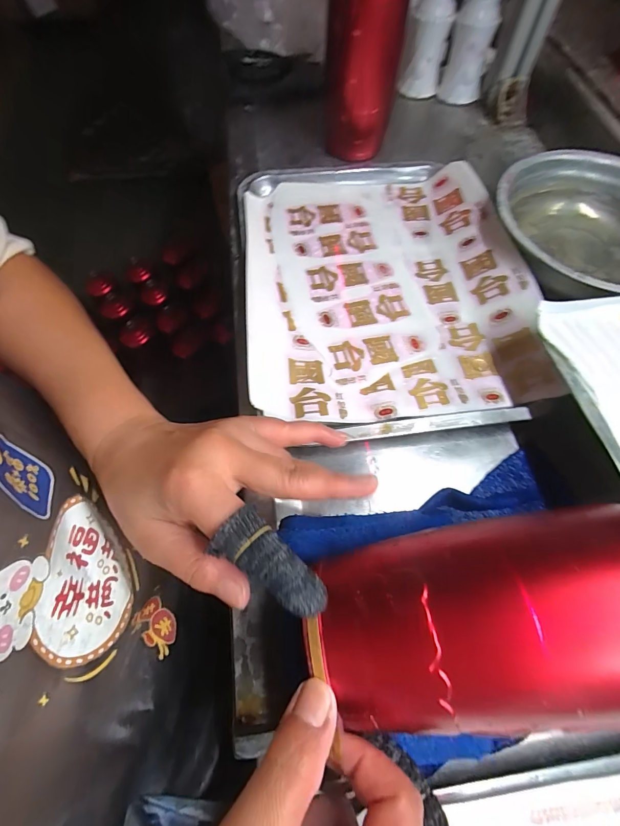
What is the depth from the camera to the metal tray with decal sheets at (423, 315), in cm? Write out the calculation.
Edges: (244, 298), (541, 298)
Real size across the line of sight ≈ 29.5 cm
Apparent size = 541 − 244 = 297 px
Focal length ≈ 360 px
Depth = focal length × real size / apparent size = 360 × 29.5 / 297 = 35.8 cm
